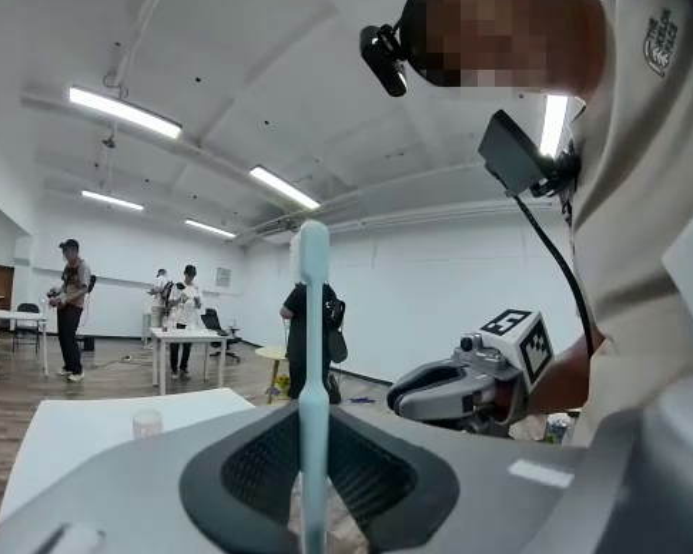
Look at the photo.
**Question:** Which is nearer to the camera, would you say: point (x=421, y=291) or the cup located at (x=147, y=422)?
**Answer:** The cup located at (x=147, y=422).

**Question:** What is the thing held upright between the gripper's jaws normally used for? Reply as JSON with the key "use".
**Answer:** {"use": "brushing teeth"}

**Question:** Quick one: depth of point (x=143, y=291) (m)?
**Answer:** 3.93 m.

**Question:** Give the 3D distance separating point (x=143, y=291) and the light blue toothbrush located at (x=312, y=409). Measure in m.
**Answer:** 6.32 m.

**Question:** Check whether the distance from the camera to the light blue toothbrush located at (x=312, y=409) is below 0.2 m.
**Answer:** Yep.

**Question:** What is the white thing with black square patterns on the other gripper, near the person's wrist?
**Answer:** It is a block carrying printed fiducial markers, the kind used for tracking.

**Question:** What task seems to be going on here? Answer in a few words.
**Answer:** Handling a toothbrush with hand-held grippers

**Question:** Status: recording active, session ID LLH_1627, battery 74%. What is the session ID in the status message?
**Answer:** LLH_1627

